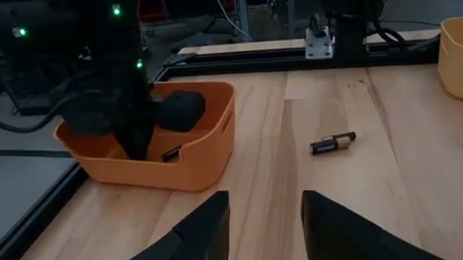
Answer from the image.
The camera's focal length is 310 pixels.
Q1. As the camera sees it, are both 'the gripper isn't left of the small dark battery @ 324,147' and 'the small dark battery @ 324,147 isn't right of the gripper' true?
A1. no

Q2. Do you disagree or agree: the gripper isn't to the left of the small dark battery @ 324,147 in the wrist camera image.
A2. disagree

